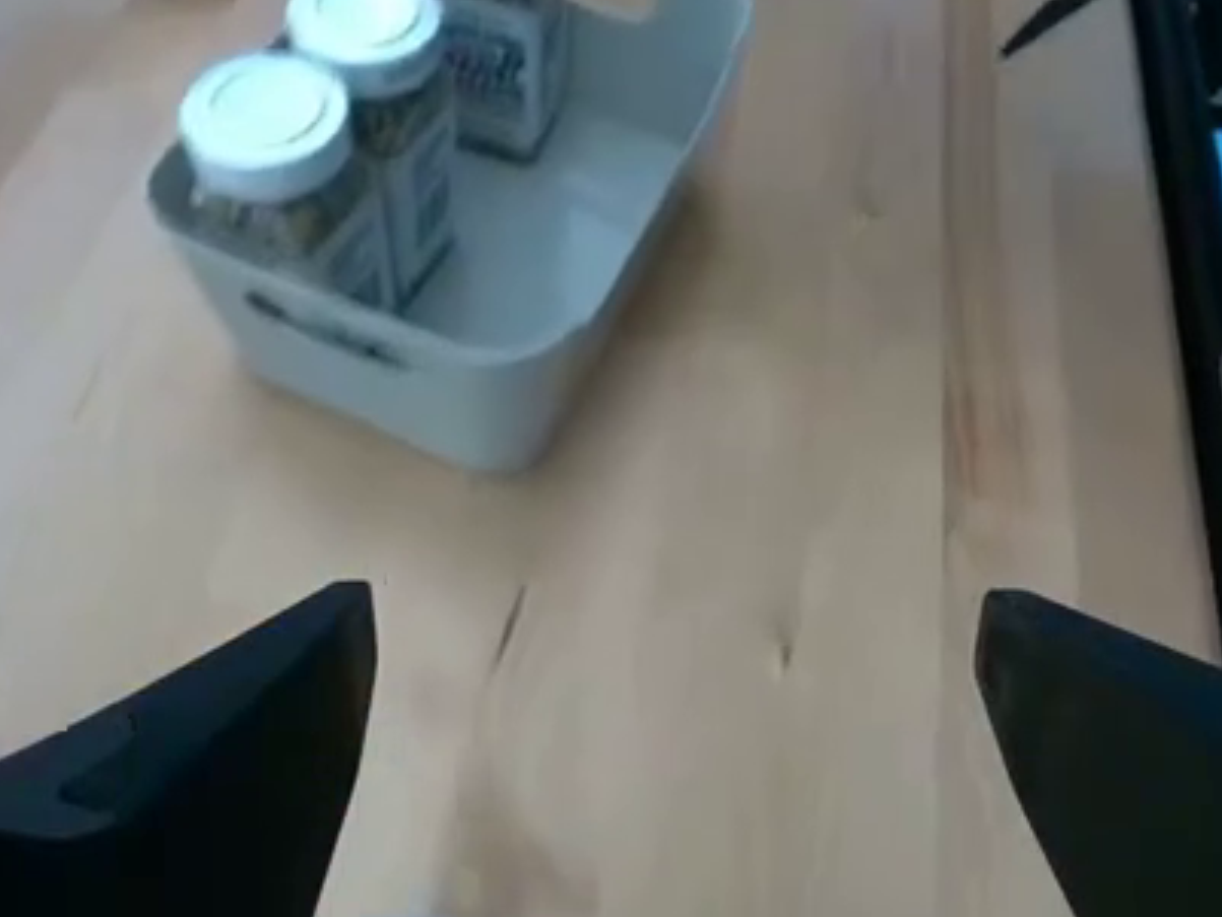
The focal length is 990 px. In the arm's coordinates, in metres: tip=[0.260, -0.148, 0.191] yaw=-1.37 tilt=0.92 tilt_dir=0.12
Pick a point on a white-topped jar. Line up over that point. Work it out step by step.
White-topped jar: at (287, 202)
Going straight down, the gripper lands at: (529, 904)
Gap right in the picture ≈ -0.077 m
Gap up in the picture ≈ 0.163 m
Picture right, in the arm's axes = (cos(yaw), sin(yaw)) = (cos(-1.37), sin(-1.37)) = (0.199, -0.980)
Picture up, in the arm's axes = (-sin(yaw), cos(yaw)) = (0.980, 0.199)
Move = gap right * picture right + gap up * picture up = -0.077 * (0.199, -0.980) + 0.163 * (0.980, 0.199) = (0.144, 0.108) m
Target = tip + move = (0.260, -0.148) + (0.144, 0.108) = (0.404, -0.040) m
Distance to move = sqrt(0.144^2 + 0.108^2) = 0.180 m
Lined up before moving (within 0.02 m)? 0.180 >= 0.02, so no
